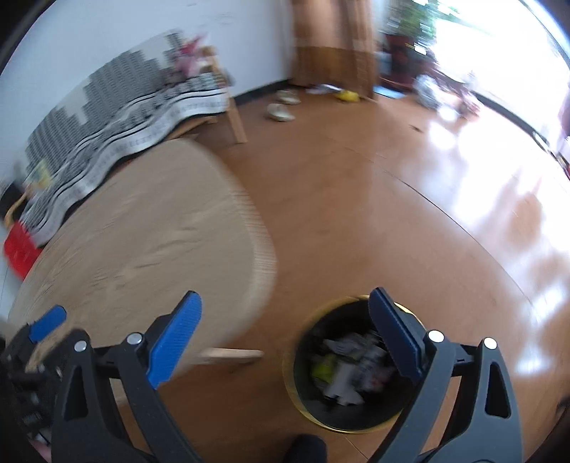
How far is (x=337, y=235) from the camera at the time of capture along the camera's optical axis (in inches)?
29.95

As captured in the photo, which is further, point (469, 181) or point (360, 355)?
point (469, 181)

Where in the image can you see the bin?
(322, 326)

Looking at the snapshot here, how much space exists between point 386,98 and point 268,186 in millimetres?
1383

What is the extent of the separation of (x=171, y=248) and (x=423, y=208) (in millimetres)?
884

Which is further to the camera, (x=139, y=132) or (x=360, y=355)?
(x=139, y=132)

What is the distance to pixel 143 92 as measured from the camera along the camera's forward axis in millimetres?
993

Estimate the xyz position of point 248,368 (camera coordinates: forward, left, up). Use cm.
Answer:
(53.9, 10.8, -39.0)

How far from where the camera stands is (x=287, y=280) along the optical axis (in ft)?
2.268

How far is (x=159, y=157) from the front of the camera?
1.369 feet

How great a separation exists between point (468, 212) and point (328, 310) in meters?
0.837

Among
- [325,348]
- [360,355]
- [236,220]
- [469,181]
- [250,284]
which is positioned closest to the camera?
[250,284]

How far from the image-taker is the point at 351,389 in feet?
1.308

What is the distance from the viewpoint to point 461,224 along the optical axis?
0.684 metres

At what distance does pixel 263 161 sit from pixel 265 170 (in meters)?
0.077

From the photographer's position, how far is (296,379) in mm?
308

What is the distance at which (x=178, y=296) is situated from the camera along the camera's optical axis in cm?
20.6

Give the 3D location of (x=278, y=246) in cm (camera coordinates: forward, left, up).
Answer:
(77.2, 2.8, -4.6)
